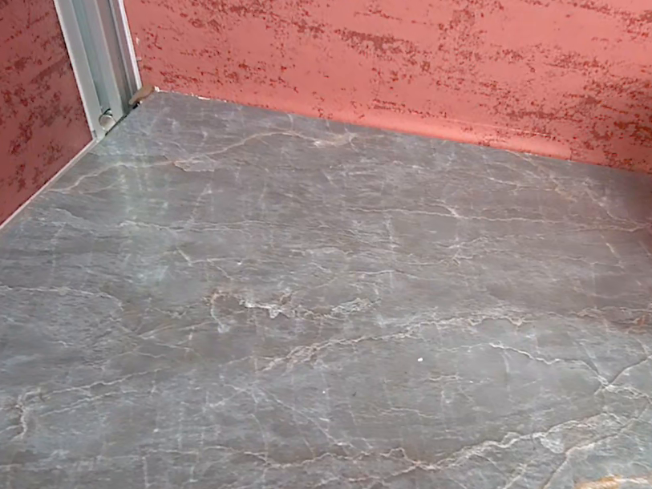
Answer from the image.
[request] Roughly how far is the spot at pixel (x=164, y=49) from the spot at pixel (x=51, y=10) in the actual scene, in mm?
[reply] about 77 millimeters
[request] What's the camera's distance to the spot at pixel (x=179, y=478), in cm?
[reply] about 20.8 centimeters
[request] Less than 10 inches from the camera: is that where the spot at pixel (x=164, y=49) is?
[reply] no
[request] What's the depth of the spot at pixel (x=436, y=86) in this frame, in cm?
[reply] about 43.2 centimeters
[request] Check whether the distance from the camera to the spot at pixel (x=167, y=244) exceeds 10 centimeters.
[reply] yes
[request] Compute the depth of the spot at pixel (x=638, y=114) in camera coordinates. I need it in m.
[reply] about 0.398 meters
